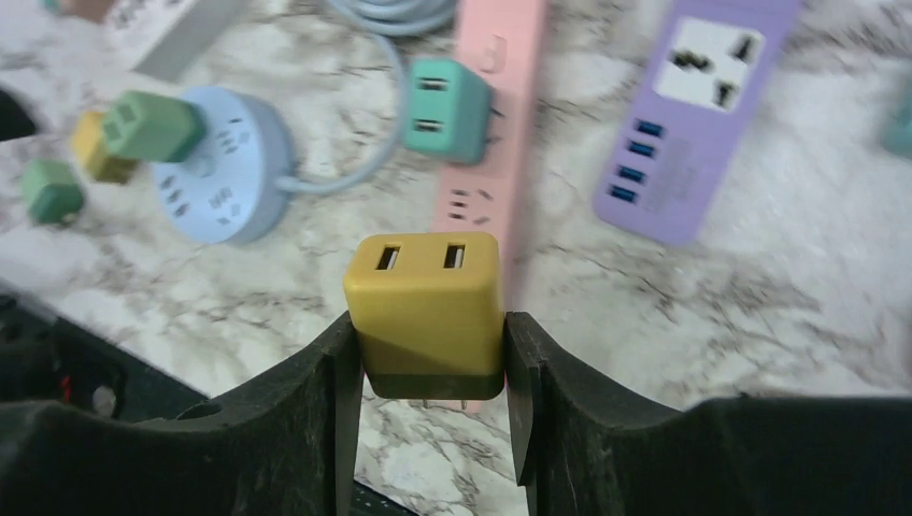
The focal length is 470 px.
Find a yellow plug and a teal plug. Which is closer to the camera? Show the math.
Yellow plug: at (423, 278), depth ≈ 11.4 cm
Teal plug: at (451, 94), depth ≈ 19.9 cm
Comparison: 11.4 < 19.9
Closer: yellow plug
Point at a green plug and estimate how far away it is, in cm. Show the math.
Pixel: (153, 126)
Endpoints: (149, 160), (158, 94)
Size in pixels = √((158 − 149)² + (160 − 94)²) = 67 px
True size ≈ 4.3 cm
Distance = focal length × true size ÷ size in pixels = 470 × 4.3 ÷ 67 = 30.2 cm
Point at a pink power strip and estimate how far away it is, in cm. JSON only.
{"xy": [498, 26], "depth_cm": 23.5}
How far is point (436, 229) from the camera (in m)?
0.258
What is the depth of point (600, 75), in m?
0.244
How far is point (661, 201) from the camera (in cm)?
21.0
